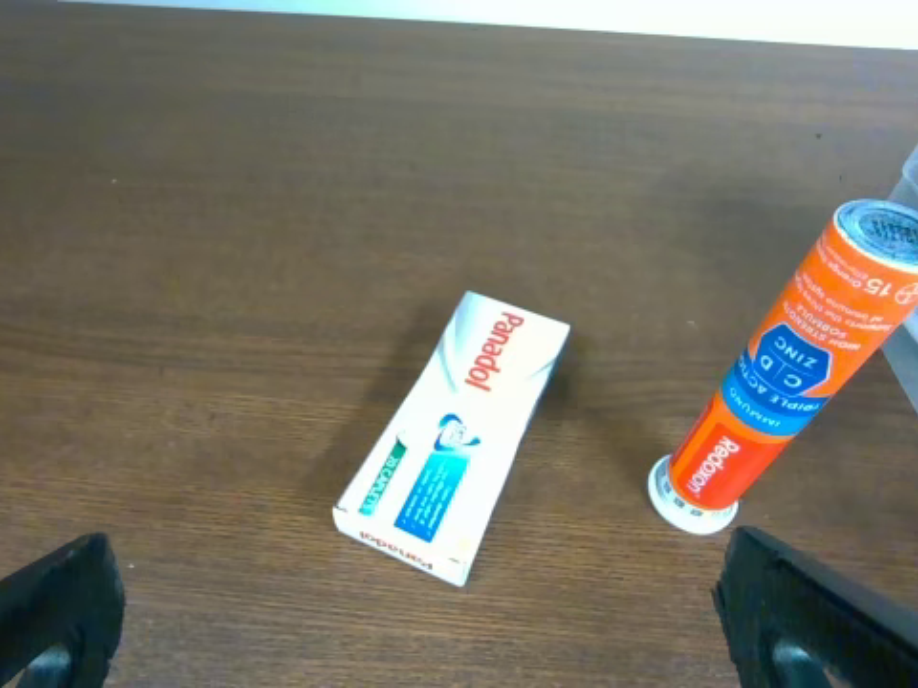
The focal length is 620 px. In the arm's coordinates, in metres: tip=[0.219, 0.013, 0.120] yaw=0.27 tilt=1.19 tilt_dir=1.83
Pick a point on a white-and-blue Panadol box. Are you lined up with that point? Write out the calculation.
White-and-blue Panadol box: pixel (414, 507)
Spot straight below the gripper: below the picture
Gap right in the picture ≈ 0.001 m
Gap up in the picture ≈ 0.063 m
Picture right, in the arm's axes = (cos(yaw), sin(yaw)) = (cos(0.27), sin(0.27)) = (0.964, 0.267)
Picture up, in the arm's axes = (-sin(yaw), cos(yaw)) = (-0.267, 0.964)
Move = gap right × picture right + gap up × picture up = 0.001 × (0.964, 0.267) + 0.063 × (-0.267, 0.964) = (-0.016, 0.061) m
Target = tip + move = (0.219, 0.013) + (-0.016, 0.061) = (0.203, 0.074) m
Length of the move = √((-0.016)² + 0.061²) = 0.063 m
Lined up (within 0.02 m)? 0.063 ≥ 0.02, so no
